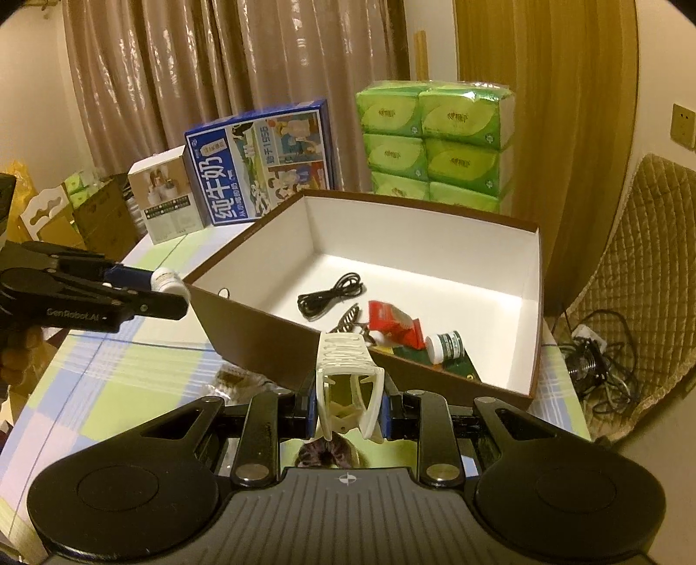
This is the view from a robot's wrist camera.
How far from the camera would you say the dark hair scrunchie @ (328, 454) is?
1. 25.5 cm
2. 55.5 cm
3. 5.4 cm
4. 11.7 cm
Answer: 1
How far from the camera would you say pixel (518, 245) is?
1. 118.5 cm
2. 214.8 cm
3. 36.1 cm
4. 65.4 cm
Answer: 3
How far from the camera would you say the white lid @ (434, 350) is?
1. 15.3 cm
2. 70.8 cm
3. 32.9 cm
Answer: 3
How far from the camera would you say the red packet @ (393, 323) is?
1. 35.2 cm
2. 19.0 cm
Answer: 1
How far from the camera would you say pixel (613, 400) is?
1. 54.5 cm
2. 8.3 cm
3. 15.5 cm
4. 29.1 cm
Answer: 1
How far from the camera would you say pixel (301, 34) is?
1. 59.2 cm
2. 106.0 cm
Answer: 2
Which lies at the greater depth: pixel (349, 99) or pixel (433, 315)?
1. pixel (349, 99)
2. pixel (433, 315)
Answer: 1
